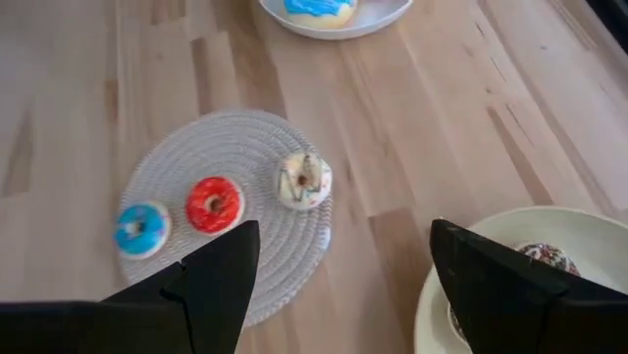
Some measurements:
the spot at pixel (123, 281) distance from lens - 0.271 metres.
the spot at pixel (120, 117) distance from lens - 0.337 metres.
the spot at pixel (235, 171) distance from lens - 0.288 metres.
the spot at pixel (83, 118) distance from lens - 0.343 metres.
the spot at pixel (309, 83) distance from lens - 0.319 metres.
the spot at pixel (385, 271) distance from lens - 0.244 metres.
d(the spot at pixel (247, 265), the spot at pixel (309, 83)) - 0.257 metres.
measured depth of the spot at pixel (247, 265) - 0.092 metres.
